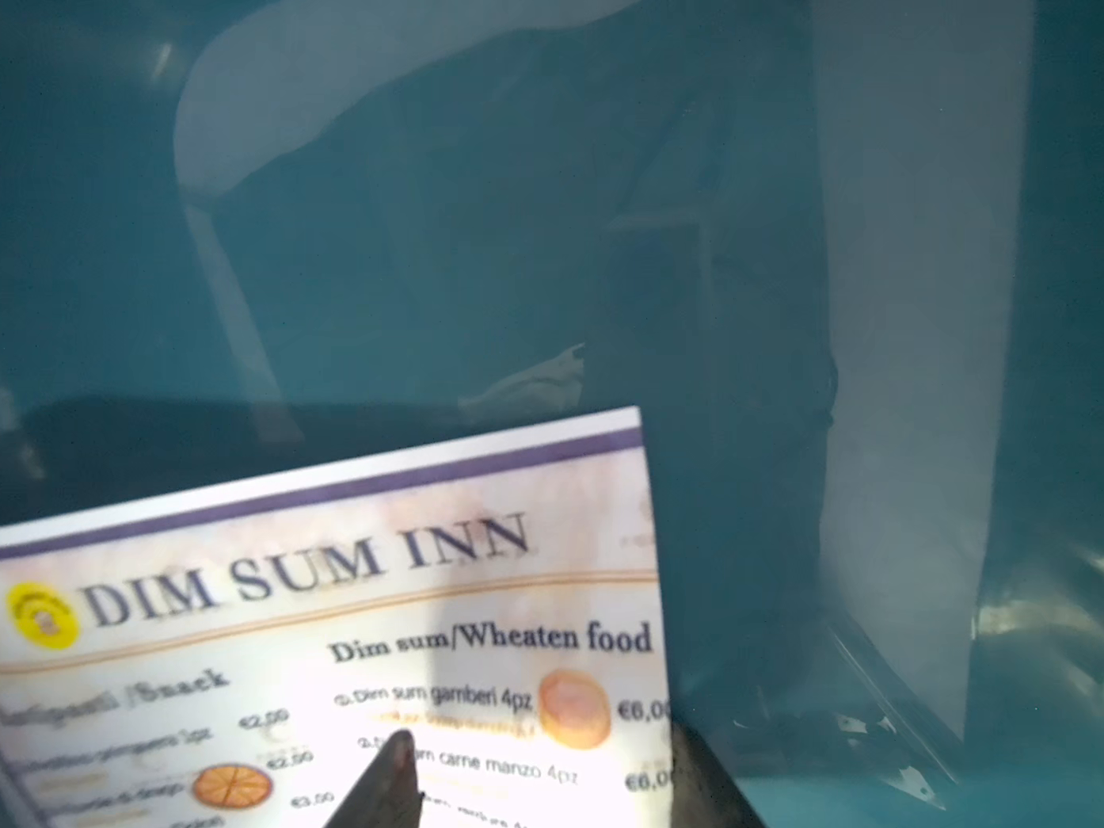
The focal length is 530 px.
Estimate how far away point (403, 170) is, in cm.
7.2
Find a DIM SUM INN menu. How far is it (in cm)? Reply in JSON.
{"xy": [198, 645], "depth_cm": 9.7}
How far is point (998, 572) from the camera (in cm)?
7.9
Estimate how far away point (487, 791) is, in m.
0.101
